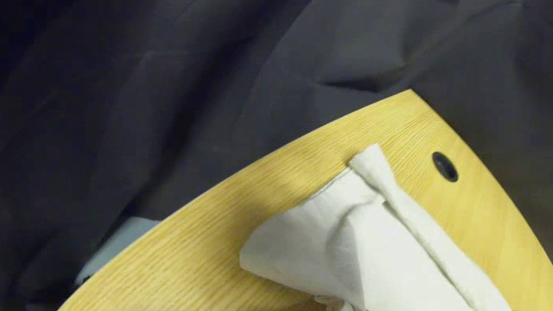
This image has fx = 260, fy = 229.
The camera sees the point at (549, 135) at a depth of two hundred forty-nine millimetres.
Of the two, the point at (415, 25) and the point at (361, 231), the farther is the point at (415, 25).
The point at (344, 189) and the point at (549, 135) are four hundred three millimetres apart.
